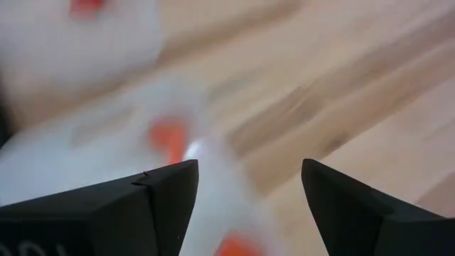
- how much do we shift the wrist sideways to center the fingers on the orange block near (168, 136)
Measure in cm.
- left by 7.6 cm
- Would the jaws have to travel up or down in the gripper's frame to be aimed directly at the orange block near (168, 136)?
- down
